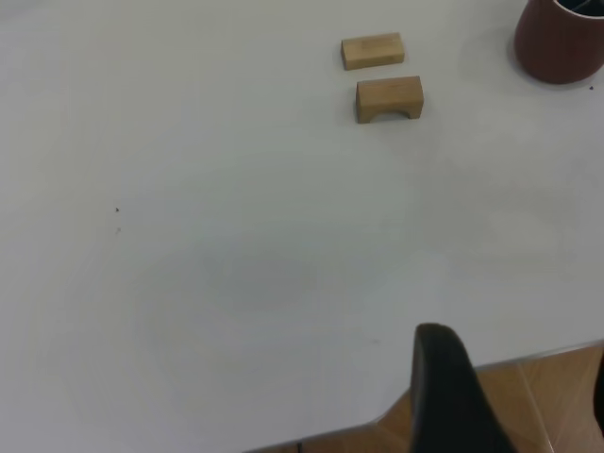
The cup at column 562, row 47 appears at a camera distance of 54.7 centimeters.
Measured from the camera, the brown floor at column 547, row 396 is 106.0 centimeters away.
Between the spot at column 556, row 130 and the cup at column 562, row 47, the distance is 7.7 centimeters.
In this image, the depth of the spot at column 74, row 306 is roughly 50.6 centimeters.
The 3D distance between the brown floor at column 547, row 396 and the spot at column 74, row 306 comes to 87.7 centimeters.
